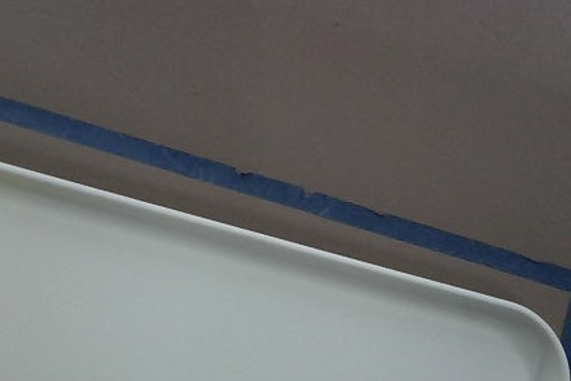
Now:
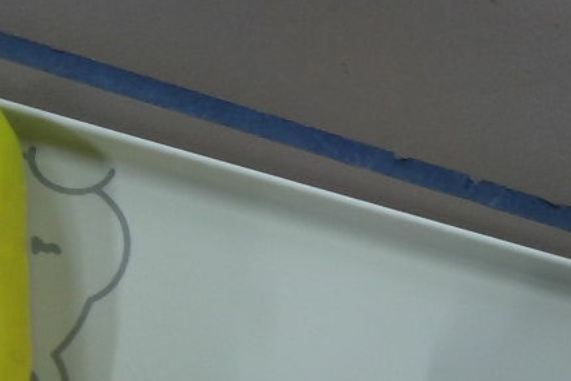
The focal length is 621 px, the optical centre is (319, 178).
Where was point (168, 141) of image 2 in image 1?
[29, 158]
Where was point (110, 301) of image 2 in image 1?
out of view
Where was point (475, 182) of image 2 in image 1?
[308, 194]
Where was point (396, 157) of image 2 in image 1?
[237, 171]
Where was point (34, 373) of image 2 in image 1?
out of view
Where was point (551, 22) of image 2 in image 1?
[389, 45]
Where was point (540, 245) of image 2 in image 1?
[364, 250]
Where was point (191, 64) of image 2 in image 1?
[51, 88]
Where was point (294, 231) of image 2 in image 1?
[140, 239]
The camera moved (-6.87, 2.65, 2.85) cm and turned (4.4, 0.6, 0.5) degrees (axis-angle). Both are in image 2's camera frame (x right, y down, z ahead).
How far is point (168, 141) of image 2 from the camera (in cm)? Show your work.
Same point in image 1: (29, 158)
Lens distortion: small
Without the rotation = (29, 158) rotated by (-4.4, -0.6, -0.5) degrees = (21, 208)
Disparity in x = 21 - 168 = -147 px
Pixels from centre = 21 - 319 = -298 px
Depth = (focal length * move right - pixels from centre * move ahead) / disparity = (621 * (-6.87) - (-298) * 2.85) / (-147) = (-4266.27 - (-849.3)) / (-147) = -3416.97 / (-147) = 23.2 cm
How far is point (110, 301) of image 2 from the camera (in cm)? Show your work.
Same point in image 1: out of view, so can't triangulate
Depth by eye ~ 21.7 cm
